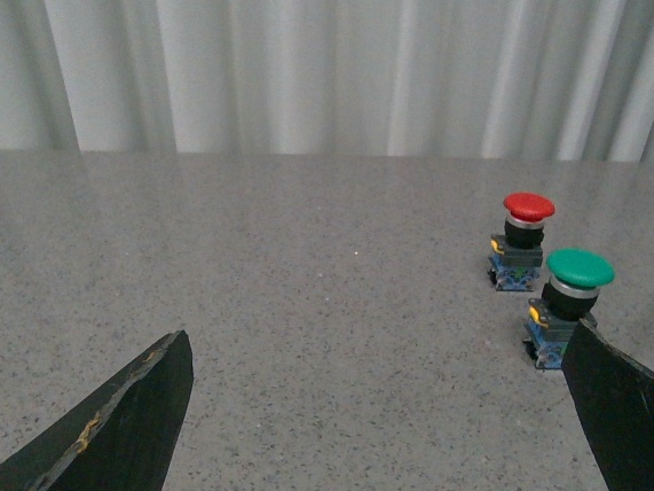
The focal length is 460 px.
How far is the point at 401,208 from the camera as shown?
0.522 metres

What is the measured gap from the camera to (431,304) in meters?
0.363

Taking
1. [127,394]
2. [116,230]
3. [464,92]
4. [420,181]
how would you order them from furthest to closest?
[464,92] → [420,181] → [116,230] → [127,394]

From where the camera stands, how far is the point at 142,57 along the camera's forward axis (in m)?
0.638

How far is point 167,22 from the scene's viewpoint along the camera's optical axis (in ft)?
1.940

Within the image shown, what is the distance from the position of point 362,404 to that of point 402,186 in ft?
1.168

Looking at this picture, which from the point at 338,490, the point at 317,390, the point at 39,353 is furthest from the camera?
the point at 39,353

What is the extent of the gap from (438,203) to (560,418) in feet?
1.000

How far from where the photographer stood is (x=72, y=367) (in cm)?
29.8

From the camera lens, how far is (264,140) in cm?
68.6

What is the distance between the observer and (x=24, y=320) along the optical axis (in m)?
0.339

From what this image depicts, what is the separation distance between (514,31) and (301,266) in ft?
1.446

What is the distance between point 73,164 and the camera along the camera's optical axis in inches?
24.91

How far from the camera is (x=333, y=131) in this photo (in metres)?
0.680

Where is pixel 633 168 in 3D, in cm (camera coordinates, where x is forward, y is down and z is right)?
(65.9, -11.3, 44.8)

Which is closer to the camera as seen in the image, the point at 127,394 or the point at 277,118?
the point at 127,394

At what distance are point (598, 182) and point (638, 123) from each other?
12.5cm

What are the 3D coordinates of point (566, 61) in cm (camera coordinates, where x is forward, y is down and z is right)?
(62.3, -25.4, 33.0)

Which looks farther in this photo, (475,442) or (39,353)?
(39,353)

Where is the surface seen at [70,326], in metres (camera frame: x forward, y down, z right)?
(0.334, 0.059, -0.188)

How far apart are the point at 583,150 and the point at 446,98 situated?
0.224 metres

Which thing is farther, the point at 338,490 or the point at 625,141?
the point at 625,141

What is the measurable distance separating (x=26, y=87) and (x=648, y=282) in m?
0.804
